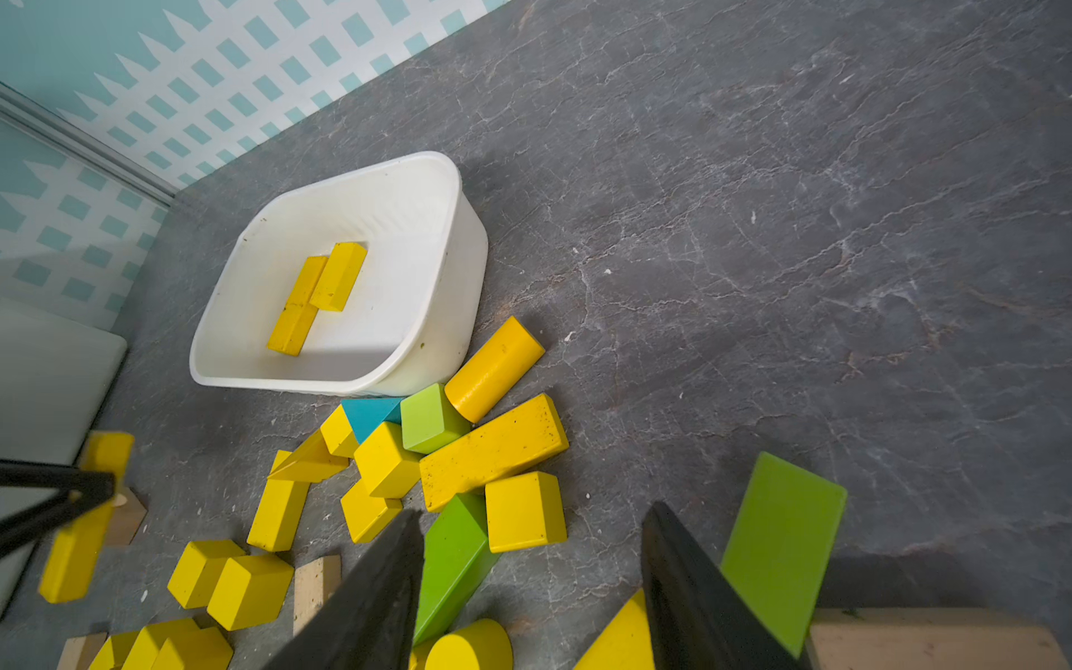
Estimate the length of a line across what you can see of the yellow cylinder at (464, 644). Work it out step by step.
Real size ~ 3.7 cm
Endpoints: (434, 644), (510, 644)
Size in pixels = 510 - 434 = 76 px
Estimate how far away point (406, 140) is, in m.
0.413
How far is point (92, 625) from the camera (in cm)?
32.9
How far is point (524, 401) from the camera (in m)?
0.236
